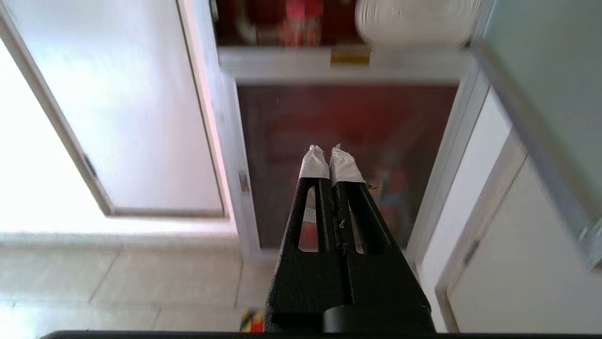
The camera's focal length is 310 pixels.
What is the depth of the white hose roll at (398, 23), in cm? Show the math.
Physical size ≈ 26.3 cm
Edges: (356, 23), (475, 23)
Apparent size = 475 - 356 = 119 px
Depth = focal length · physical size / apparent size = 310 · 26.3 / 119 = 68.5 cm
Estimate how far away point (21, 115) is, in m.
1.033
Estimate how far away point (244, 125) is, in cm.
82.6
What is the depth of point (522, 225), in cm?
65.3
